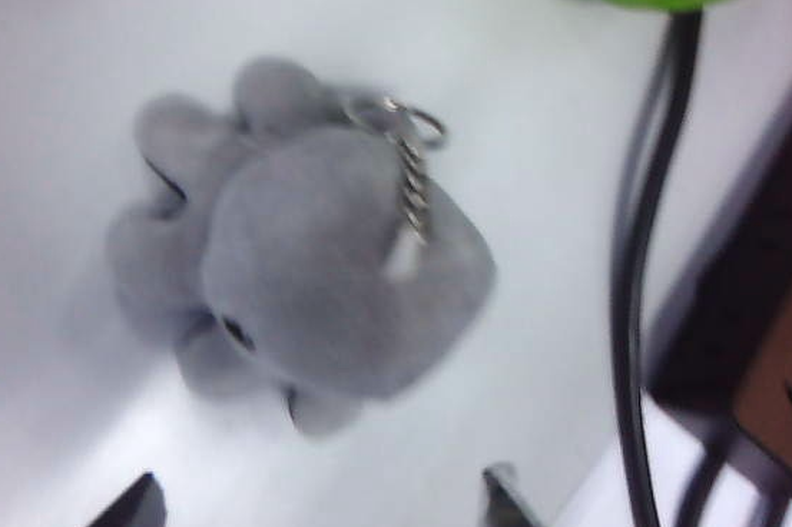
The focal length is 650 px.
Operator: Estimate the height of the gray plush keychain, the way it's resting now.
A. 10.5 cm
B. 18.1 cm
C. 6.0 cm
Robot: C. 6.0 cm
